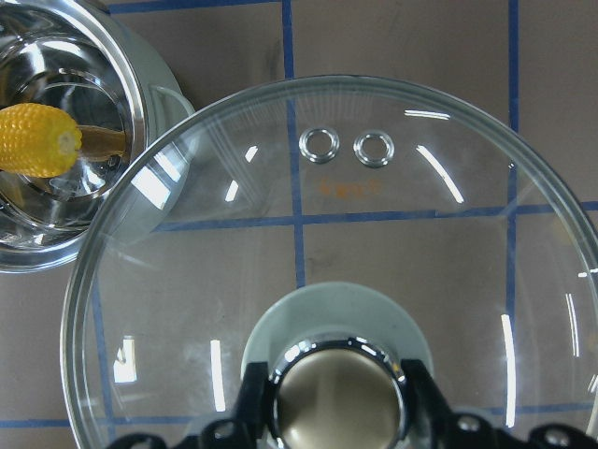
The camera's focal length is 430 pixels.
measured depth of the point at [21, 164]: 13 in
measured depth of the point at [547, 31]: 18 in
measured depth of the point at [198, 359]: 10 in
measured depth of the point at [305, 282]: 19 in
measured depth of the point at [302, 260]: 19 in
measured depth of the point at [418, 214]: 18 in
